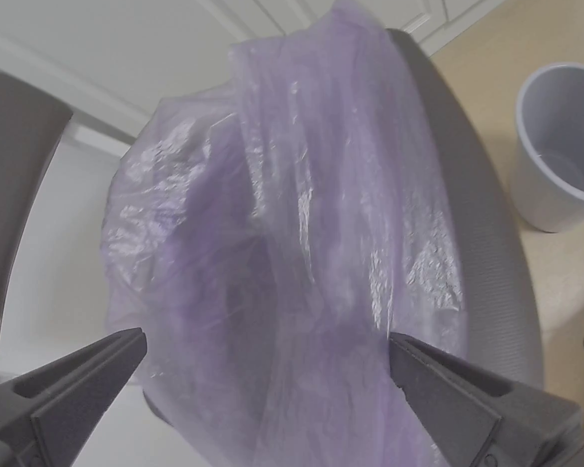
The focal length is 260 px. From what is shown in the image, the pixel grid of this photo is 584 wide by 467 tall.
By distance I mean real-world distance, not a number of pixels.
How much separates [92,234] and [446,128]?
0.68 meters

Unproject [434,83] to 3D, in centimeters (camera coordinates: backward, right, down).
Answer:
(-15.7, 10.5, -10.4)

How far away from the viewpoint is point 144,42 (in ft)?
1.14

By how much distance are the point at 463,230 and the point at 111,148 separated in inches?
16.33

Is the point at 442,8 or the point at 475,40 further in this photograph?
the point at 475,40

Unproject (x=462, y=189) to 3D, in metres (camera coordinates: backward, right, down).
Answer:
(-0.131, 0.096, -0.023)

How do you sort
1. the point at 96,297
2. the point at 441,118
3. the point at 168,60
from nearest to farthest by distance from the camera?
the point at 441,118, the point at 168,60, the point at 96,297

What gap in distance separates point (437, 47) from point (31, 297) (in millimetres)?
1160

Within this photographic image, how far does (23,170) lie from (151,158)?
0.624ft

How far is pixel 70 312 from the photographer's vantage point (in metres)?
0.40

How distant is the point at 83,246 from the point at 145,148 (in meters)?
0.48

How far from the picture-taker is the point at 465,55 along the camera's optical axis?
0.56 meters

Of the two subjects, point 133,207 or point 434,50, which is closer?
point 133,207

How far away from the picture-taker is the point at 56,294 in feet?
1.26

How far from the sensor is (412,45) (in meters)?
0.18

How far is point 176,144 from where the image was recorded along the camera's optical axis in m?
0.17

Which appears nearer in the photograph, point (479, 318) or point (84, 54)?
point (479, 318)

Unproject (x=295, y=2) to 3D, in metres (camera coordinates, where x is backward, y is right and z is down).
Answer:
(-0.390, 0.020, -0.447)

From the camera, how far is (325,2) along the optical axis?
16.06 inches

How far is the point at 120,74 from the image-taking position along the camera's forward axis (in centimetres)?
37.4

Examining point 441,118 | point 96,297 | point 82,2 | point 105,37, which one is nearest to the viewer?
point 441,118

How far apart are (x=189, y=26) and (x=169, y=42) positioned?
4.9 cm

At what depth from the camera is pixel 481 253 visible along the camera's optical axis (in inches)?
4.82
